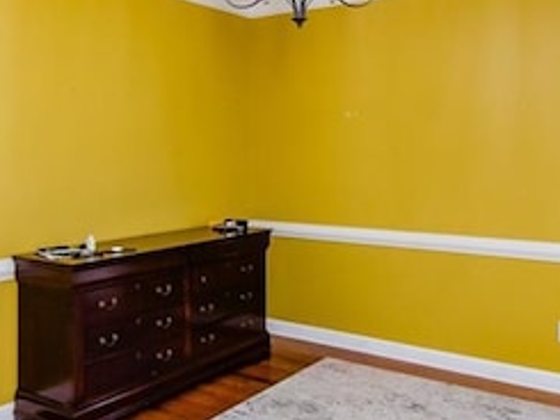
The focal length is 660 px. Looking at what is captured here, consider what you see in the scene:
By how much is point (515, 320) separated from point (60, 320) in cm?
266

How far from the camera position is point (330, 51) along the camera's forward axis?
15.5ft

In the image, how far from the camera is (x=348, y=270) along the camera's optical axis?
481cm

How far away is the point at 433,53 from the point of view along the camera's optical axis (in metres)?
4.26

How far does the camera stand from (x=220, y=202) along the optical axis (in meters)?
5.05

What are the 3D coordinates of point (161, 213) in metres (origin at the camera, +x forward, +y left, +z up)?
(4.51, 0.81, -0.01)

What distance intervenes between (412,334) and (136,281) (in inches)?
77.4

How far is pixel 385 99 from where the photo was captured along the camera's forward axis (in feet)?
14.8

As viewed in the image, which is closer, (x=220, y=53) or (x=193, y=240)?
(x=193, y=240)

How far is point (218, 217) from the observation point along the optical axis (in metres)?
5.04

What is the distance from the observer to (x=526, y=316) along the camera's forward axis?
13.4 feet

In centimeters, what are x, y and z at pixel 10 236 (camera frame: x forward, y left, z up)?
(353, 144, -13)

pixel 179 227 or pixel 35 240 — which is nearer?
pixel 35 240

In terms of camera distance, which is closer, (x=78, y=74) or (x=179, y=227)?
(x=78, y=74)

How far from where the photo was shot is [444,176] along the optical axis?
4.32 m

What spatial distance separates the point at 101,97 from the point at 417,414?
2579 mm

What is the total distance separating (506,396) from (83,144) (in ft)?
9.45

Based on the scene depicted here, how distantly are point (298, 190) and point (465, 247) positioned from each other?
1.33 m

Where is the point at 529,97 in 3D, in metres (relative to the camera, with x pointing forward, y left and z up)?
(3.95, -1.51, 0.70)

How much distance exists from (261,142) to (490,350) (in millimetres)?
2217

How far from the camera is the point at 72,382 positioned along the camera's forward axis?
11.0 feet
